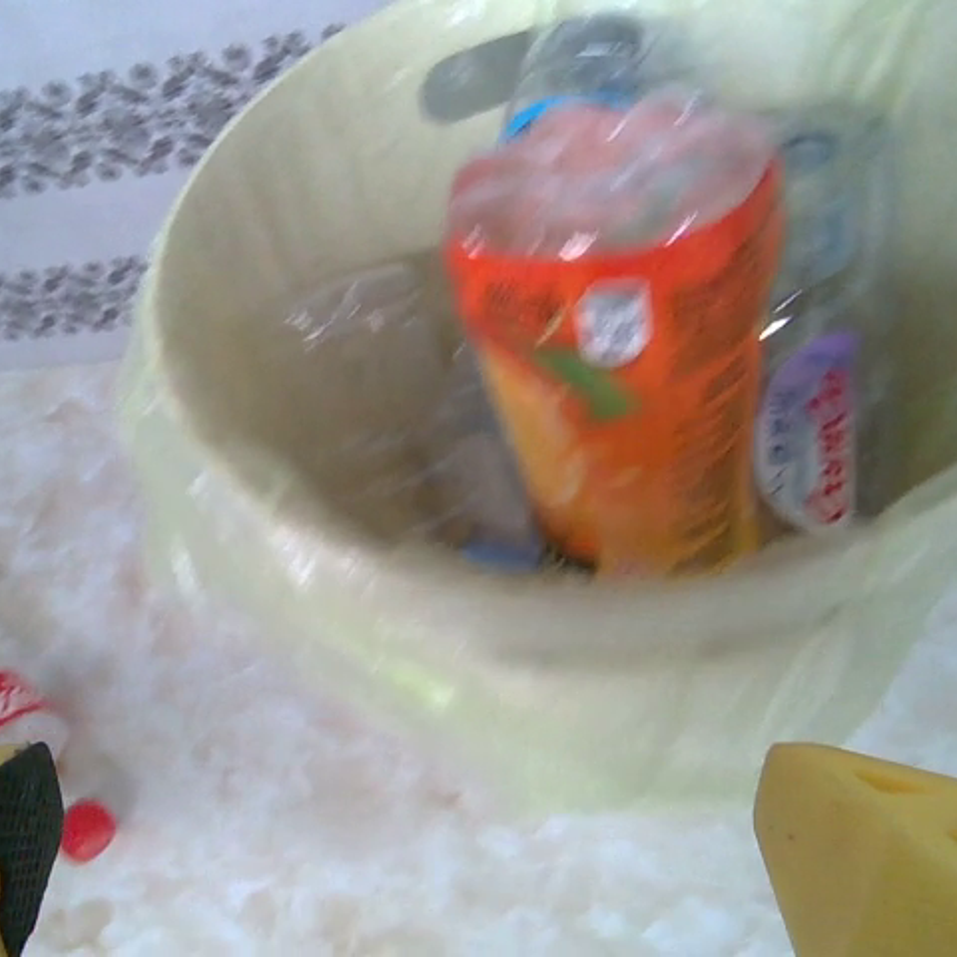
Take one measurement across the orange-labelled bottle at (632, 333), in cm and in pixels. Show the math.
Actual span ≈ 5.6 cm
Edges: (467, 333), (756, 333)
Span in the image = 756 − 467 = 289 px
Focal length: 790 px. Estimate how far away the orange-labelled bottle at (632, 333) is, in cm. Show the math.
Distance from the camera = focal length × actual span ÷ span in the image = 790 × 5.6 ÷ 289 = 15.3 cm
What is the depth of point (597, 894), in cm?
38.4
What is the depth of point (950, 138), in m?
0.246
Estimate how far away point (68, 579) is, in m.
0.567
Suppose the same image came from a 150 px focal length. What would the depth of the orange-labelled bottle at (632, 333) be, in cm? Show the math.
Distance from the camera = focal length × actual span ÷ span in the image = 150 × 5.6 ÷ 289 = 2.9 cm
